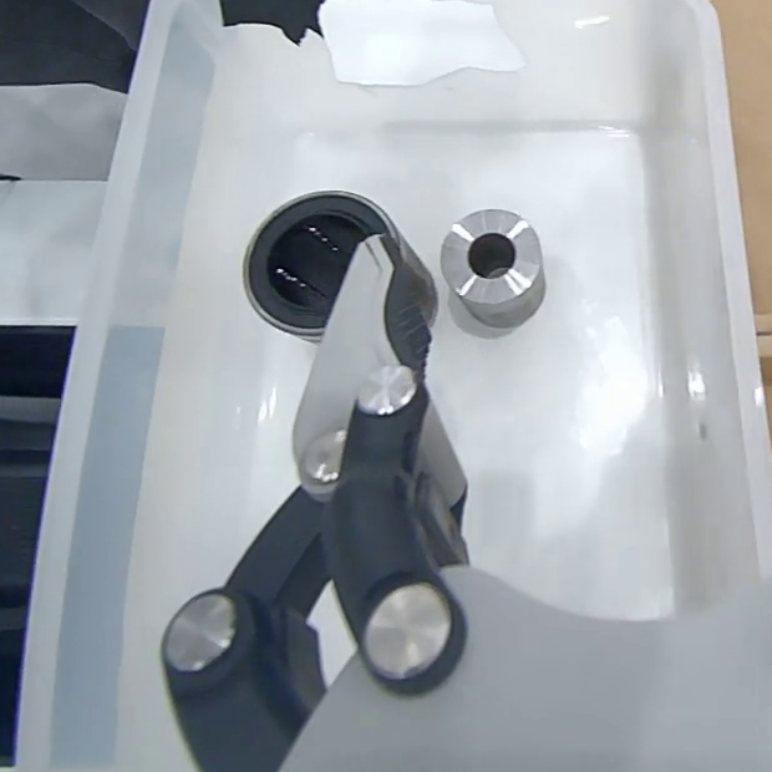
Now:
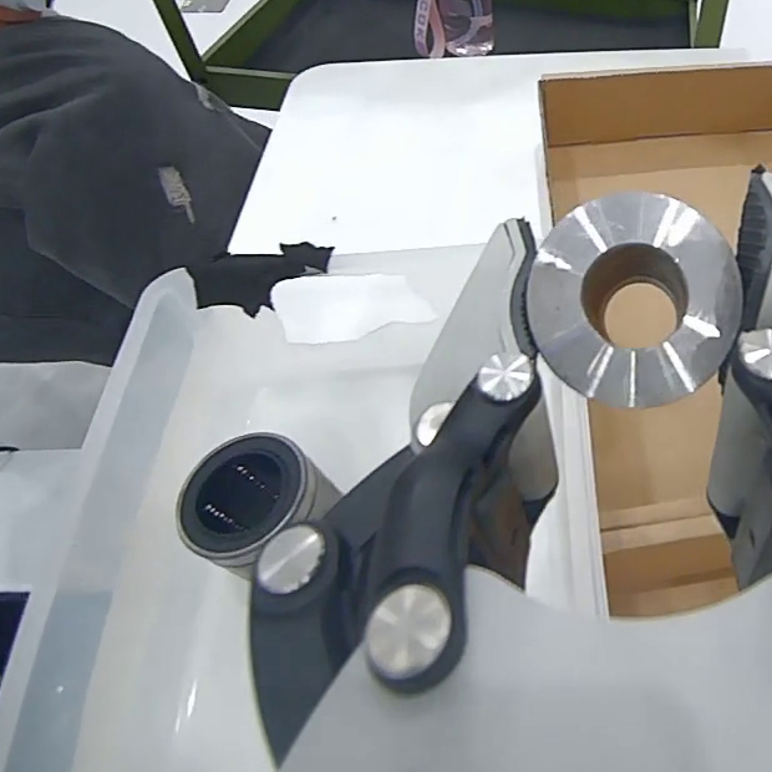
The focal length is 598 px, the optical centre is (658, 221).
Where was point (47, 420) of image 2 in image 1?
[48, 148]
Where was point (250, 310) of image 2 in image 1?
[293, 33]
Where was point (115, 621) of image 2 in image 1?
[169, 380]
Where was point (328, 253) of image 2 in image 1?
out of view
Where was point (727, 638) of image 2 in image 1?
on the gripper
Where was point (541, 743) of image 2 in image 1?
on the gripper
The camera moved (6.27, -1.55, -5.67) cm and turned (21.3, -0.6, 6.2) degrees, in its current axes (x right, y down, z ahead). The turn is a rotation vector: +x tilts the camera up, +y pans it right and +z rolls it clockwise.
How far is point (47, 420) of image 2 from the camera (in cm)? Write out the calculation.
Same point in image 1: (48, 148)
Lens distortion: too large to triangulate
Estimated depth ~ 84.0 cm
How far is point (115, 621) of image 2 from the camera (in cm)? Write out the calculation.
Same point in image 1: (169, 380)
Lens distortion: too large to triangulate
Estimated depth ~ 25.6 cm
